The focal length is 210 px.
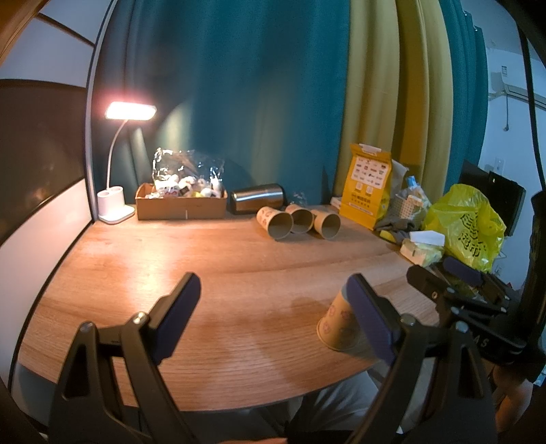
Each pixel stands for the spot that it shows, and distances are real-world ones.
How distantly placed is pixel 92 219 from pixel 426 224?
1.002 m

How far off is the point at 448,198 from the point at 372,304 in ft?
2.272

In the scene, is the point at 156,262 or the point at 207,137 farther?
the point at 207,137

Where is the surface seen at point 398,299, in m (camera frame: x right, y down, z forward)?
(0.259, 0.159, 0.353)

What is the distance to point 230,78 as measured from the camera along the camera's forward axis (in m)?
0.510

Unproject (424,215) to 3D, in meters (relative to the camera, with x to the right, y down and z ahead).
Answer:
(0.545, -0.022, 0.608)

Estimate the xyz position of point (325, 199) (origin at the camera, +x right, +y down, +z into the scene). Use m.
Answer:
(0.214, -0.089, 0.823)

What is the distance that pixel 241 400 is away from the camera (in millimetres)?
171

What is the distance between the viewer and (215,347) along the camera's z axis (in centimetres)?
23.4

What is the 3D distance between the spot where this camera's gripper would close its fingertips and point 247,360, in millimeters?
175

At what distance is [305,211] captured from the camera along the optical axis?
56.5 centimetres

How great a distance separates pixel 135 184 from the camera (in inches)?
21.39

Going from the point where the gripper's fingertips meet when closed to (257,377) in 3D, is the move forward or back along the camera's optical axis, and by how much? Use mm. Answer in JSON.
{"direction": "forward", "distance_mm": 73}

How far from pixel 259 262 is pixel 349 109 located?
64.2 centimetres

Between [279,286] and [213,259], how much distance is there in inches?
5.75

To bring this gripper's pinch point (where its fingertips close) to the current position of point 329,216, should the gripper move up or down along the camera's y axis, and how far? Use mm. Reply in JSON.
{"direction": "up", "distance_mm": 49}

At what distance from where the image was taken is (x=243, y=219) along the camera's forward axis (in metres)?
0.608

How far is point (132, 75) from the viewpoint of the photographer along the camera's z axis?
369mm

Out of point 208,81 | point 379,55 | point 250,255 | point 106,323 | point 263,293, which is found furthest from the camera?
point 379,55

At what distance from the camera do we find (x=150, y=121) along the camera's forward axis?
47.5cm

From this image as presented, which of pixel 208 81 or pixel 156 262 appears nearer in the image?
pixel 156 262

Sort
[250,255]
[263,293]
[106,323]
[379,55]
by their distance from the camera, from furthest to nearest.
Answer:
[379,55] > [250,255] > [263,293] > [106,323]

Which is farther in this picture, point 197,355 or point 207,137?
point 207,137

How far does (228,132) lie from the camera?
0.600m

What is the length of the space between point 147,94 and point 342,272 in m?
0.688

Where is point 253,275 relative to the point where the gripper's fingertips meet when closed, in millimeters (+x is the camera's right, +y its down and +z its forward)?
(-35, 67, 258)

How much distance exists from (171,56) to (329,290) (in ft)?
2.353
